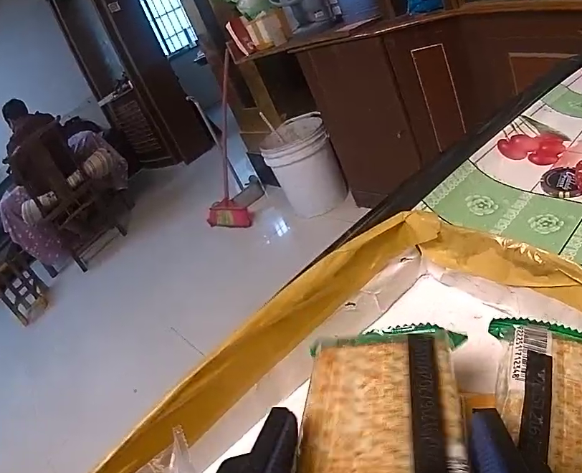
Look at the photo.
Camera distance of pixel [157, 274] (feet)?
7.3 ft
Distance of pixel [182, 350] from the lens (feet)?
5.3 ft
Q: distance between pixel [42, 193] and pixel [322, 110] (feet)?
6.8 ft
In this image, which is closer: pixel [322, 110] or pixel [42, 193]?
pixel [322, 110]
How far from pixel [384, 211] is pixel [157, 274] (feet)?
6.8 ft
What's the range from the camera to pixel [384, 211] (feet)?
1.0 ft
